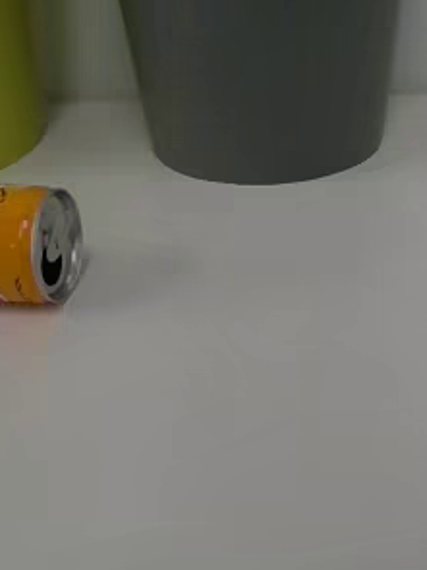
The distance between the camera and the surface at (22, 62) comes out to 50.5 centimetres.
The surface at (250, 199) has a depth from the camera of 43.9 centimetres.
From where the picture was taken, the surface at (114, 514) is about 24.7 centimetres away.
The surface at (288, 286) sits 35.7 centimetres from the camera.
The distance between the camera and the surface at (244, 431) comes out to 27.5 centimetres.
The camera is separated from the surface at (362, 329) by 32.4 centimetres.
The estimated depth of the surface at (64, 354) from the camera is 32.4 centimetres.
